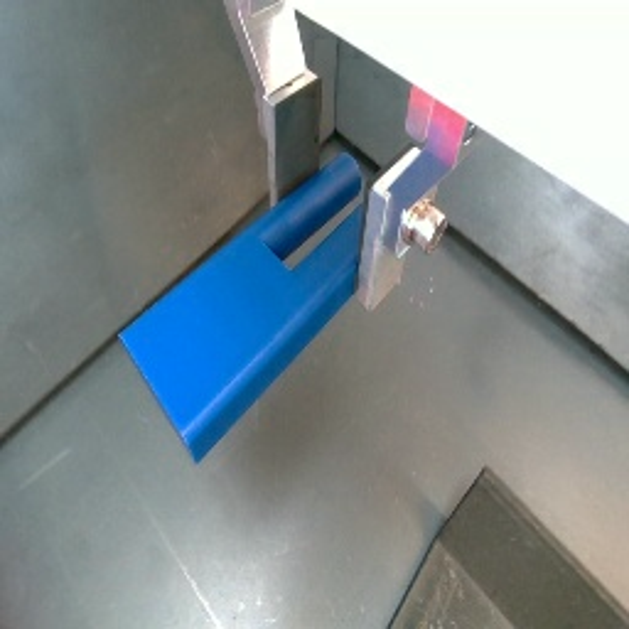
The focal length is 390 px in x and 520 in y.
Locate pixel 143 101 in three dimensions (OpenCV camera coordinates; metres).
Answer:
(-0.106, -0.105, 0.247)

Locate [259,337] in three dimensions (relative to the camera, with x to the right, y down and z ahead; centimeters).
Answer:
(-1.5, 0.5, 11.9)

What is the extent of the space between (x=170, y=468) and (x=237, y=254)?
0.443 feet

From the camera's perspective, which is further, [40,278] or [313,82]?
[40,278]

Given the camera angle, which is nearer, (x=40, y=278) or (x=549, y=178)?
(x=40, y=278)

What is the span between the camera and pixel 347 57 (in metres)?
0.323

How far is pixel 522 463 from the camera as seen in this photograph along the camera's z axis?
23.0 centimetres

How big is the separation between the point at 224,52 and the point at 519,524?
11.22 inches

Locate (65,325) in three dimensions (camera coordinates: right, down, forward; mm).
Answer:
(-149, 4, 234)

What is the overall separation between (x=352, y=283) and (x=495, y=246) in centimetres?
18.6

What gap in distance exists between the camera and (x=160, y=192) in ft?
0.846

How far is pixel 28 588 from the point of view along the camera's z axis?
0.650 ft

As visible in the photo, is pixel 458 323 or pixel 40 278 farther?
pixel 458 323

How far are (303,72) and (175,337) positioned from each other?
0.274ft

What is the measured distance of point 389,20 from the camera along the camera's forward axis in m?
0.081

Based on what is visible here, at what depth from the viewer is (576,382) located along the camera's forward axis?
25.2 cm

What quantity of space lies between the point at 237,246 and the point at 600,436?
0.243 m

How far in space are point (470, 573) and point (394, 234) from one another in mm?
155

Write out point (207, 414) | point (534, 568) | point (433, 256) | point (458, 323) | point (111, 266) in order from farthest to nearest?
point (433, 256) → point (458, 323) → point (111, 266) → point (534, 568) → point (207, 414)

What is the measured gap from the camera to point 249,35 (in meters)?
0.123

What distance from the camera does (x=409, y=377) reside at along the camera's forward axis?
25.1 centimetres

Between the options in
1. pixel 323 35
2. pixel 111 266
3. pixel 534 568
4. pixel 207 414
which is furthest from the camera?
pixel 323 35

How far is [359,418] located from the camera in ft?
0.783
